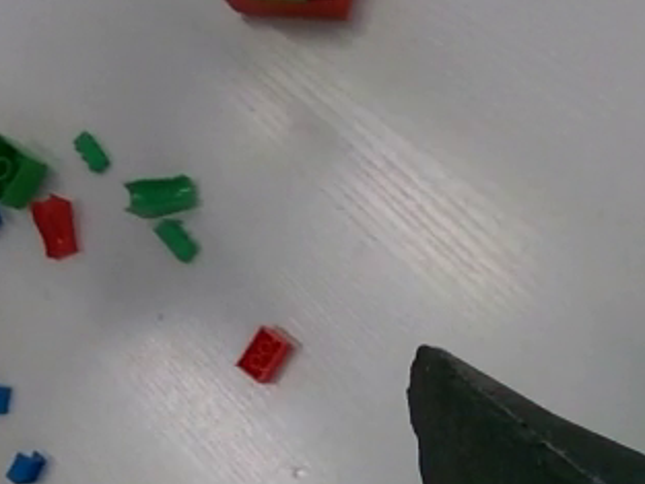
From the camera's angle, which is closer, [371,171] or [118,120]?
[371,171]

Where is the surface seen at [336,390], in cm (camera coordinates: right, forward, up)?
(0.6, 38.7, -7.0)

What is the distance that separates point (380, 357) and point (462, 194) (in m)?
0.084

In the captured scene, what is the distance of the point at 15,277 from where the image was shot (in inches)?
17.90

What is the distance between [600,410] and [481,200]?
104 millimetres

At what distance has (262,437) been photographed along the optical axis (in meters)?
0.393

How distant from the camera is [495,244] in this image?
0.379 metres

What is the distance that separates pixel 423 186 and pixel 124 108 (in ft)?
0.582

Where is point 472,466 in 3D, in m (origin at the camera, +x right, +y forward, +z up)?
(0.021, 0.116, -0.031)

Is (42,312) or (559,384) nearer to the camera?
(559,384)

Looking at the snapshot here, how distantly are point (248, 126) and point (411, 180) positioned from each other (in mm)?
92

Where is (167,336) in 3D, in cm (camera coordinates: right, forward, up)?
(-8.1, 41.8, -5.0)

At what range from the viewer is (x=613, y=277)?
36.2cm

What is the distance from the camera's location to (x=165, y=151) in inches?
17.32

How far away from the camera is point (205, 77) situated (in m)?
0.442

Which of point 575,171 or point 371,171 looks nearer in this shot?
point 575,171

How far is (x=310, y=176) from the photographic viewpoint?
0.412 m

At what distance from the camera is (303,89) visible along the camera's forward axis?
42.3cm

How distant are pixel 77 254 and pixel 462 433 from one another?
36.1 centimetres

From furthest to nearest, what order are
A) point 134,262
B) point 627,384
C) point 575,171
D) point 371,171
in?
point 134,262, point 371,171, point 575,171, point 627,384

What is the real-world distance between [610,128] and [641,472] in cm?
30.5

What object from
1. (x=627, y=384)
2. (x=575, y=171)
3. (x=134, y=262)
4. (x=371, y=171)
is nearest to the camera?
(x=627, y=384)

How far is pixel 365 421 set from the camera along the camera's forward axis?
1.246 ft
